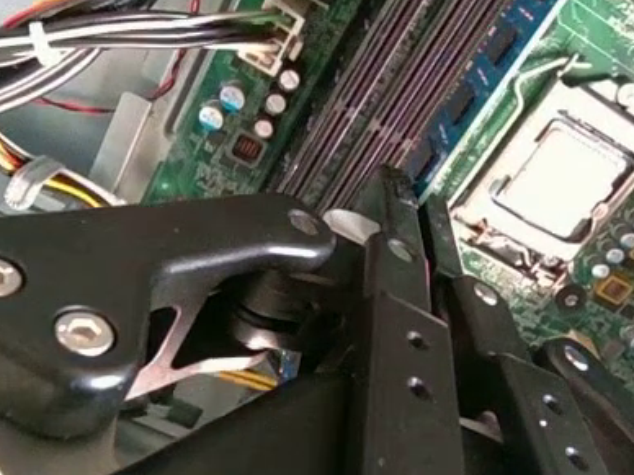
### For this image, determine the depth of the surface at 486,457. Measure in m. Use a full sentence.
Seen from the camera, the surface at 486,457 lies at a depth of 0.087 metres.

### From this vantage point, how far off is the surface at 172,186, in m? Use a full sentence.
The camera is separated from the surface at 172,186 by 0.228 metres.

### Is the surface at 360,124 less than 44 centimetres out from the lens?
Yep.

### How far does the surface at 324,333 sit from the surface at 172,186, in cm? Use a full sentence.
Between the surface at 172,186 and the surface at 324,333, the distance is 12.8 centimetres.

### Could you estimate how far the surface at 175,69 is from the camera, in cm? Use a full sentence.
The surface at 175,69 sits 21.3 centimetres from the camera.

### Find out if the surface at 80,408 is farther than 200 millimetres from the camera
Nope.

